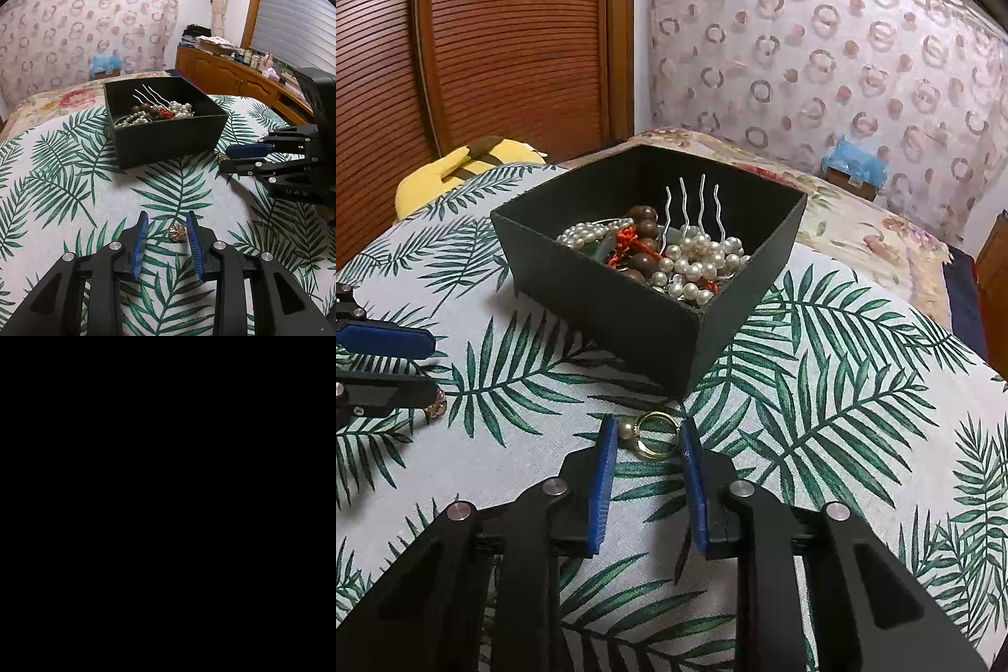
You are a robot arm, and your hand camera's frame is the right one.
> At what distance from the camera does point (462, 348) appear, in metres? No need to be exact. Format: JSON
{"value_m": 0.15}
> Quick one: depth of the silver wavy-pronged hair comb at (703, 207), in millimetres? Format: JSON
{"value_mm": 187}
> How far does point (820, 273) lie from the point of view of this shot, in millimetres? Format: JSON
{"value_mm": 202}
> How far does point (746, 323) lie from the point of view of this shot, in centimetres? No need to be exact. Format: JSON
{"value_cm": 17}
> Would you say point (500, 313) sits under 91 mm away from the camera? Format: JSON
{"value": false}
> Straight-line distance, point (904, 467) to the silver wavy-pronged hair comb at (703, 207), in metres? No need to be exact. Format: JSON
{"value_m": 0.19}
